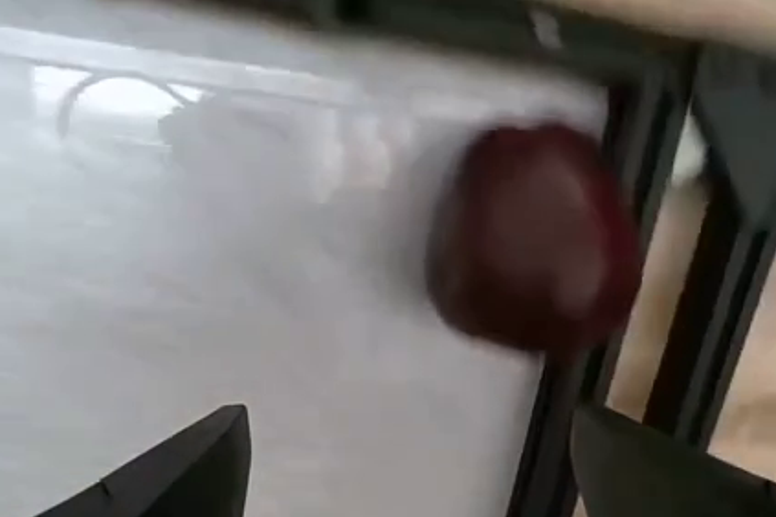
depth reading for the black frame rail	8.4 inches
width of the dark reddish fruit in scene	2.6 inches
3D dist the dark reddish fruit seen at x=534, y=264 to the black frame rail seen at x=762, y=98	4.5 inches
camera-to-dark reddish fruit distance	7.3 inches
